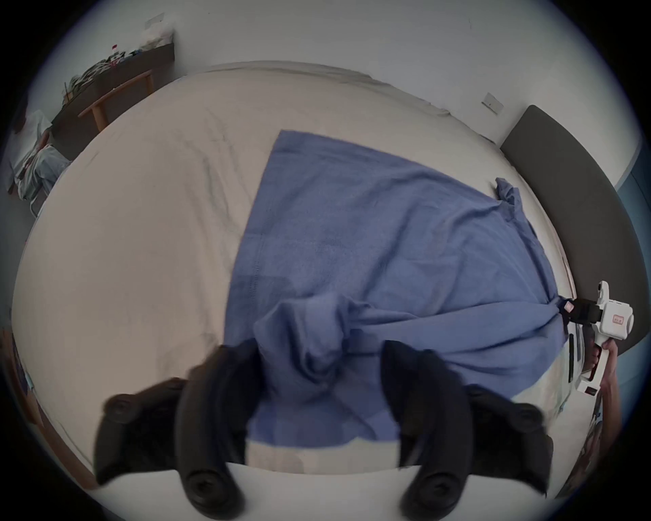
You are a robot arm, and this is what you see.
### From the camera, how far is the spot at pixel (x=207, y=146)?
20.0 cm

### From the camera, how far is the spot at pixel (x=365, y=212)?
19.4 cm

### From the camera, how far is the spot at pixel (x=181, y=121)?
23.1 cm

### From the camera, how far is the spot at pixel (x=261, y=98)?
30.7 cm

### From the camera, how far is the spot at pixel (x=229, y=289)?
13.0 cm

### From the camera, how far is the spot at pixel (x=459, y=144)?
45.0 cm

